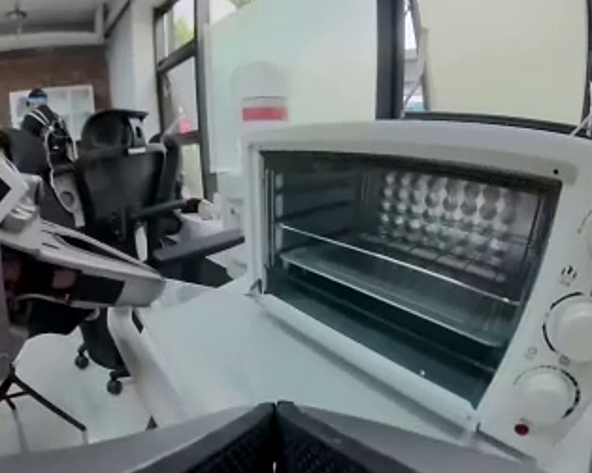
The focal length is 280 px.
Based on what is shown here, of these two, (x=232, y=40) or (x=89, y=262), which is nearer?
(x=89, y=262)

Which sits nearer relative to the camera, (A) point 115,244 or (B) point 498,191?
(B) point 498,191

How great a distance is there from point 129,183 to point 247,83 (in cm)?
65.3

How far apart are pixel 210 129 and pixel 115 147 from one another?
146.9 centimetres

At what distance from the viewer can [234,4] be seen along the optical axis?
178.6 centimetres

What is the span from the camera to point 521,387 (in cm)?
17.4

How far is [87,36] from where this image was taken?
8.416 ft

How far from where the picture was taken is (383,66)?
1169mm

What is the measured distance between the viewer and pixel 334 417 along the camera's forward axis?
0.292ft

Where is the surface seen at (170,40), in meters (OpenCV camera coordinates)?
(-1.235, -2.022, 2.466)

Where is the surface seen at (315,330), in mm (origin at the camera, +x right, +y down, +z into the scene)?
(26, 120, 349)

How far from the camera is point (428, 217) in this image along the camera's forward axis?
457 millimetres

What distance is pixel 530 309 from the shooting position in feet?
0.57

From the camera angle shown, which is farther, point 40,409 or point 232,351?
point 40,409

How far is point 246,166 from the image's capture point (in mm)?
365

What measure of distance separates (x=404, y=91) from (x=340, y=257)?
3.775 ft

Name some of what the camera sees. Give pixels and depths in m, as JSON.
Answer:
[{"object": "oven", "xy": [432, 245], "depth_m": 0.463}]

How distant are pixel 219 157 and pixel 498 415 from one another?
2.44 m
